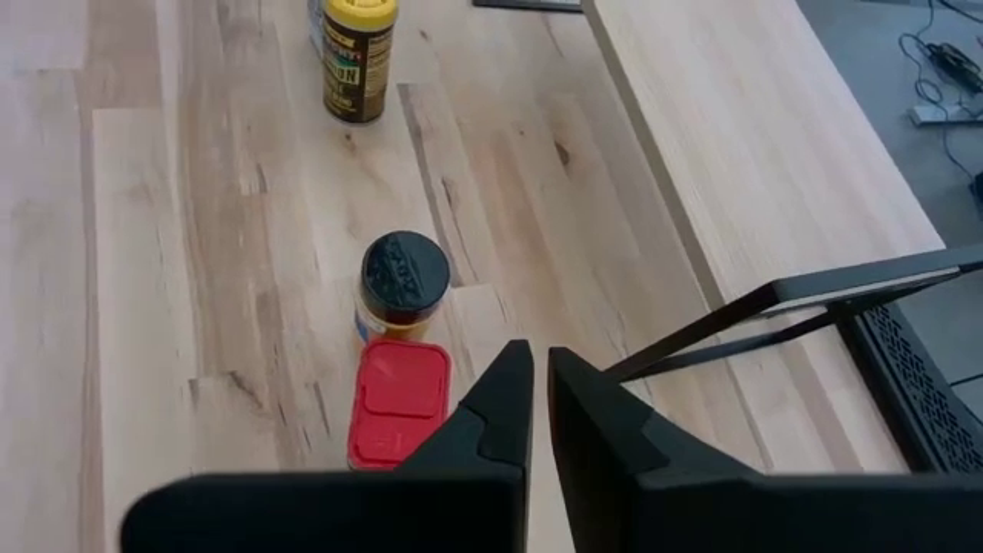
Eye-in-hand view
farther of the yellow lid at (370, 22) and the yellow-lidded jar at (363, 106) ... yellow-lidded jar
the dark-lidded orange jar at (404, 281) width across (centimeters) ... 4
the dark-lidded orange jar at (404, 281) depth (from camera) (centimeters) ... 25
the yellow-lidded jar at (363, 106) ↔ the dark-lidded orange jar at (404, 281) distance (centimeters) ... 21
